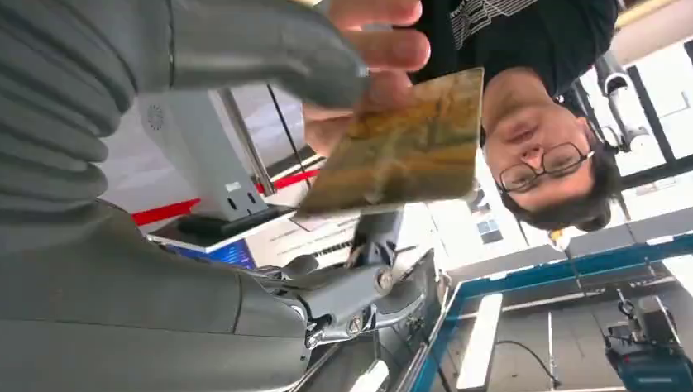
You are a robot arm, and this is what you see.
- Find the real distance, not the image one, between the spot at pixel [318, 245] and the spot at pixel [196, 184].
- 13.1 ft
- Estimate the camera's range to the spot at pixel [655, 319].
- 5.4 ft
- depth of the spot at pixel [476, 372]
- 8.9 ft
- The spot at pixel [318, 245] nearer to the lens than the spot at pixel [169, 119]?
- no
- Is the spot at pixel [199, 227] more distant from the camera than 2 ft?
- yes
